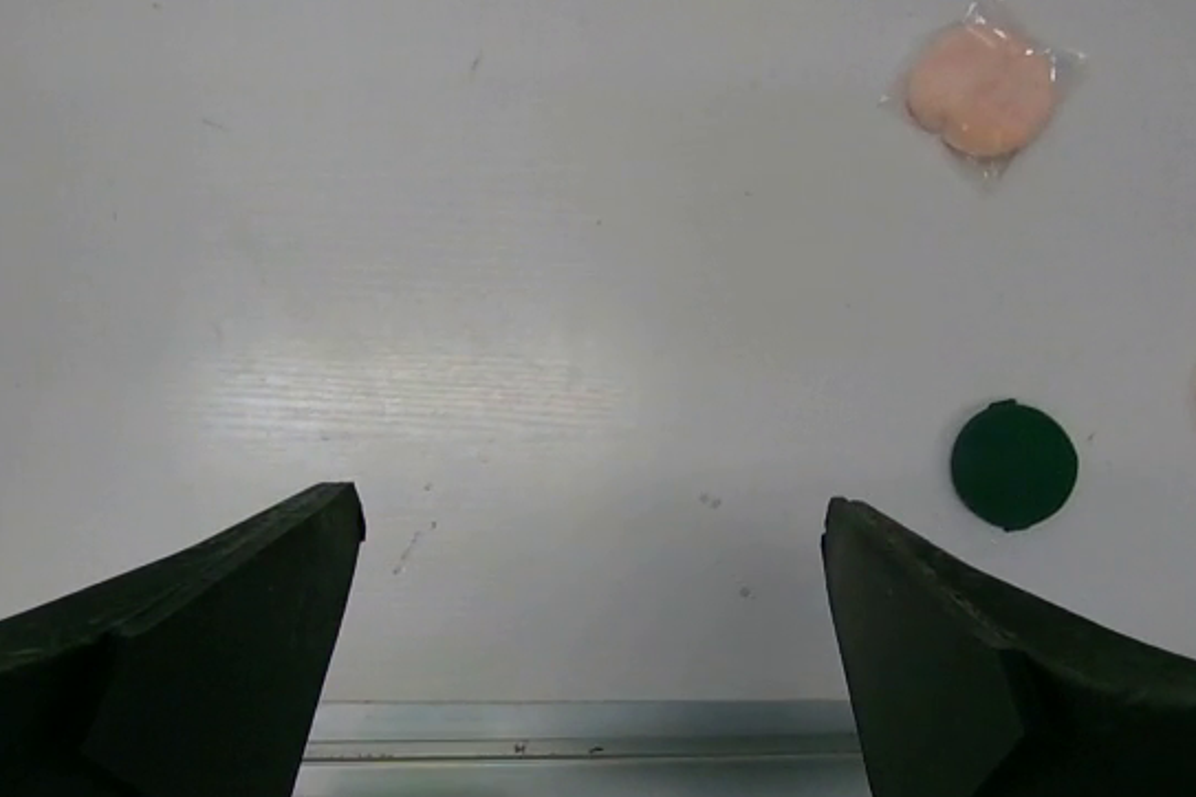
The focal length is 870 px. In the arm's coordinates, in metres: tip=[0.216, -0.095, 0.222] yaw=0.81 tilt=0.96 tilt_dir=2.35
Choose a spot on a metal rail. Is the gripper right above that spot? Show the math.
Metal rail: at (578, 782)
Spot straight below the gripper: (588, 496)
Error right in the picture ≈ -0.003 m
Error up in the picture ≈ -0.120 m
Picture right, in the arm's axes = (cos(yaw), sin(yaw)) = (cos(0.81), sin(0.81)) = (0.689, 0.724)
Picture up, in the arm's axes = (-sin(yaw), cos(yaw)) = (-0.724, 0.689)
Move = error right * picture right + error up * picture up = -0.003 * (0.689, 0.724) + (-0.120) * (-0.724, 0.689) = (0.085, -0.085) m
Goal = tip + move = (0.216, -0.095) + (0.085, -0.085) = (0.301, -0.180) m
Length of the move = sqrt(0.085^2 + (-0.085)^2) = 0.120 m
Lined up (within 0.02 m)? 0.120 >= 0.02, so no
